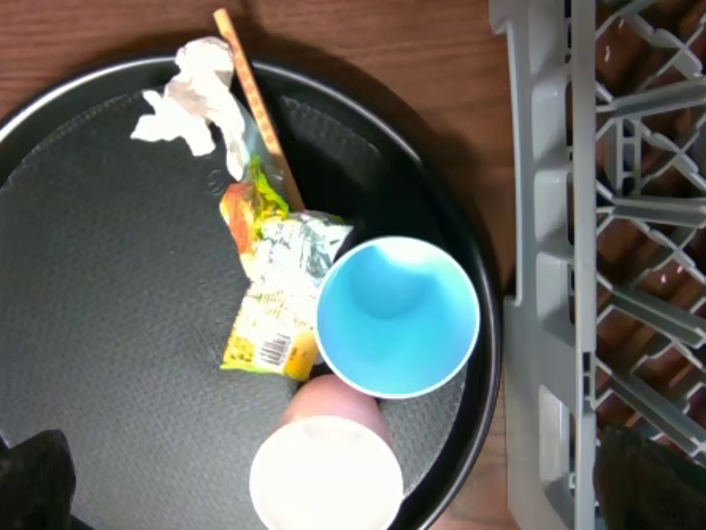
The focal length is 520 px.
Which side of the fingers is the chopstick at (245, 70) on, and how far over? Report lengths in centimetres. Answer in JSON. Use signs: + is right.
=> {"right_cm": -4.8}
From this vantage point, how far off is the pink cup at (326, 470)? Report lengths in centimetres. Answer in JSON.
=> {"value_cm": 25.7}
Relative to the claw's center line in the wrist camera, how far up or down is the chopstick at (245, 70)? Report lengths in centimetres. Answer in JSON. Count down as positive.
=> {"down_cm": -6.1}
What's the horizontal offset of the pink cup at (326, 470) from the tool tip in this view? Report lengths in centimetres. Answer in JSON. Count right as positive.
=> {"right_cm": -0.4}
